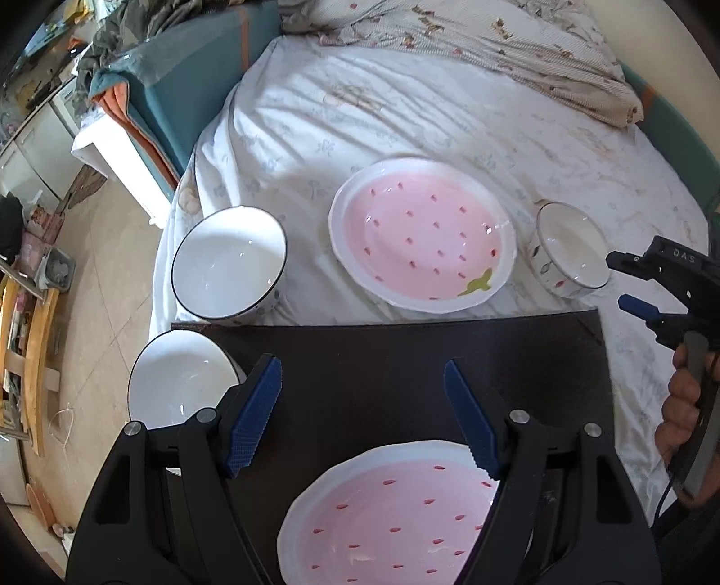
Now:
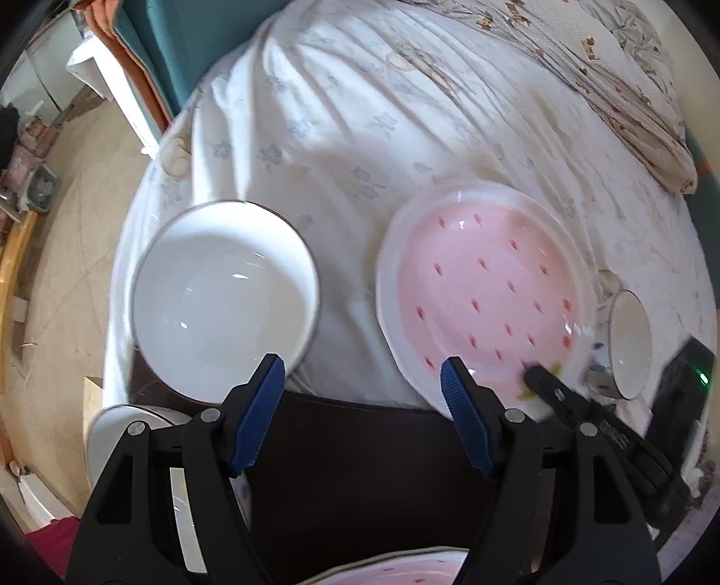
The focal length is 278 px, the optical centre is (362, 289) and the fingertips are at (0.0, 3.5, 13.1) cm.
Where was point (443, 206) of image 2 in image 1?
[371, 181]
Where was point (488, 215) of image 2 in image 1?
[408, 181]
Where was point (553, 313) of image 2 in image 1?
[477, 237]
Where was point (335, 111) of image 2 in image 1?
[290, 149]
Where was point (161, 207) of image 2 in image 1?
[183, 232]
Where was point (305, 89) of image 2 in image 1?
[267, 139]
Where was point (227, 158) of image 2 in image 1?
[224, 195]
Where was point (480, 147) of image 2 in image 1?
[399, 142]
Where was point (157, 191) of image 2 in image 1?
[179, 222]
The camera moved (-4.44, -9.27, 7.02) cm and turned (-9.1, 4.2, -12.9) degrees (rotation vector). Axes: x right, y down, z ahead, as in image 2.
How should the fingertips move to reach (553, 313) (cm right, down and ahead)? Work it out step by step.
Match in image 1: (477, 237)
Lens distortion: too large to triangulate
Depth: about 20.8 cm
Right of the camera: about 17.3 cm
Down from the camera: about 2.2 cm
From the fingertips = (right, down, depth) - fingertips = (17.3, 2.2, 20.8) - (0.0, 3.5, 13.1) = (17.3, -1.3, 7.7) cm
If I closed now, would that point be between the fingertips? no
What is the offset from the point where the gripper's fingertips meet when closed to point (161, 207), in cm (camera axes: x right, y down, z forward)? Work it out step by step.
Match in image 1: (183, 232)
Lens distortion: too large to triangulate
Depth: about 17.5 cm
Right of the camera: about -16.3 cm
Down from the camera: about -6.7 cm
From the fingertips = (right, down, depth) - fingertips = (-16.3, -6.7, 17.5) - (0.0, 3.5, 13.1) = (-16.3, -10.2, 4.4) cm
If I closed now, would that point be between the fingertips? no
